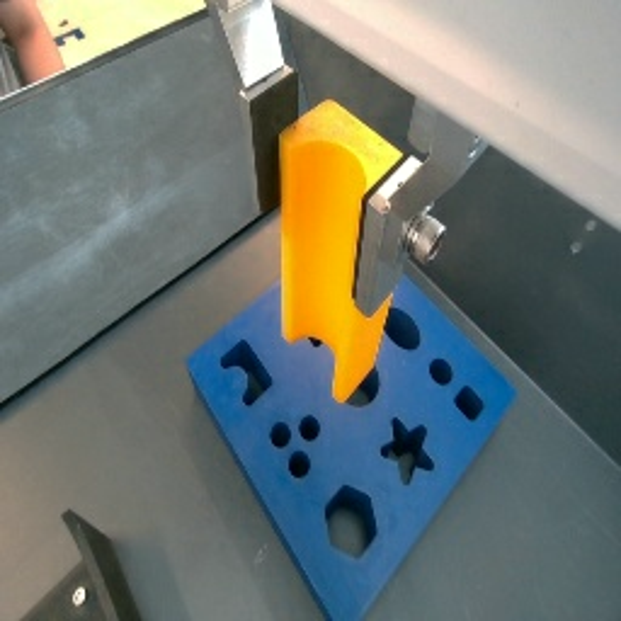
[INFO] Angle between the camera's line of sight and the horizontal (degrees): 54
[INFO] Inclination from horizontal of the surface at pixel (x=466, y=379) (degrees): 0
